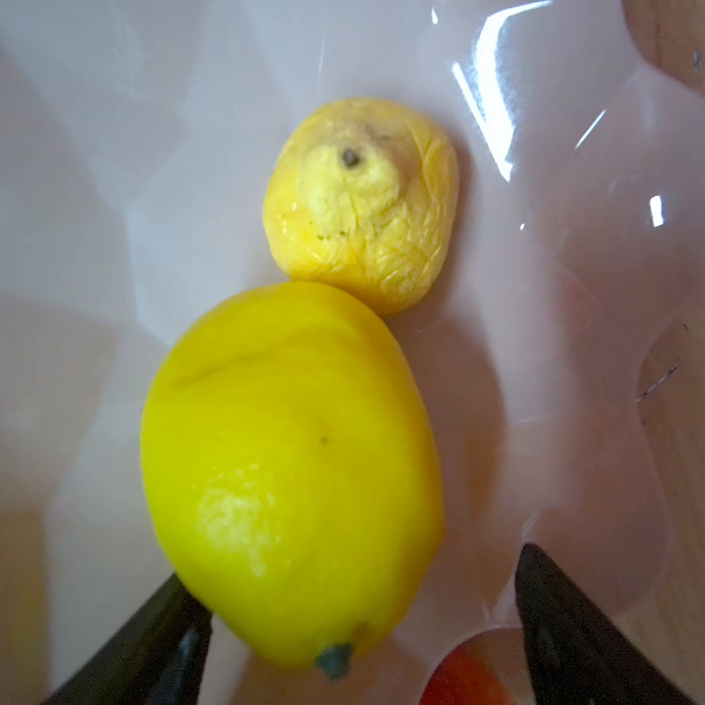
lateral/vertical alignment correction for the pale pink fruit bowl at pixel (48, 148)
Report lengths in cm. Reply in plain English.
Go 9.6 centimetres to the left and 8.4 centimetres up.

Fingertips to the yellow lemon at pixel (362, 194), what's the distance? Report lengths in cm. Reply in plain English.
Around 8.7 centimetres, I'd say.

How far ahead along the tool axis is the pale pink fruit bowl from the TCP? Report lengths in cm. Reply in plain English.
About 6.5 centimetres, forward only.

